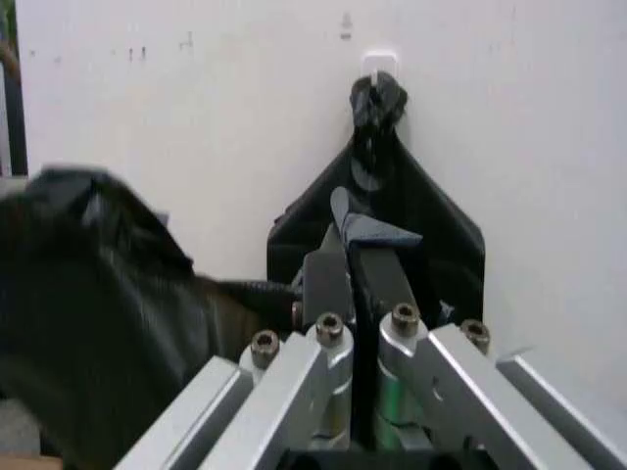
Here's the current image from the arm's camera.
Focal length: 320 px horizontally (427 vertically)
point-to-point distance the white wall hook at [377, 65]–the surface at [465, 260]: 23 centimeters.
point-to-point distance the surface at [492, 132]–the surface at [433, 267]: 15 centimeters.
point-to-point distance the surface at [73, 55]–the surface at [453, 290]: 76 centimeters.
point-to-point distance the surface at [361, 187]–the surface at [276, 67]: 20 centimeters.
